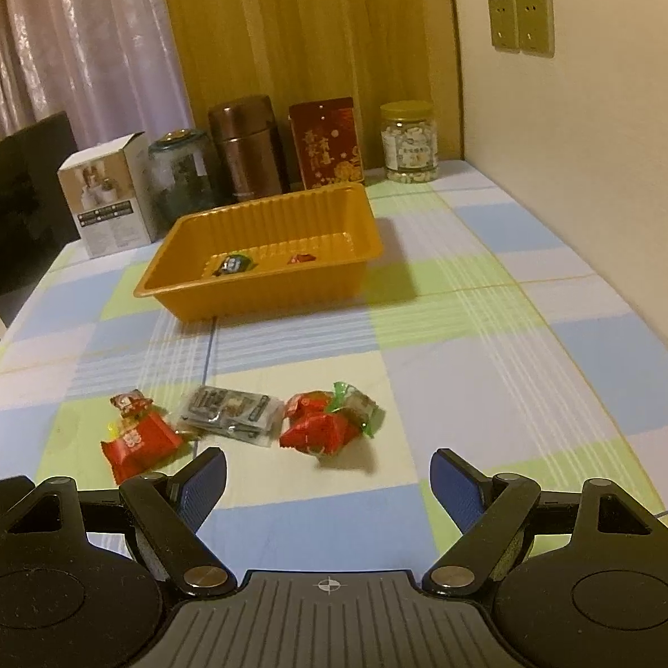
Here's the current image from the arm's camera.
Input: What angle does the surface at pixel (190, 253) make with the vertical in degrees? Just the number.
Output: 17
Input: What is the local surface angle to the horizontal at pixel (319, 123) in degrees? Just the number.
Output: 89
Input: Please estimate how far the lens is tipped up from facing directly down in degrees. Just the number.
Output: 50
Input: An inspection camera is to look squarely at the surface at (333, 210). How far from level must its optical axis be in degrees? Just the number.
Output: 13
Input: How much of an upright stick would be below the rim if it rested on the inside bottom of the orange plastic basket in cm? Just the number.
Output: 6.1
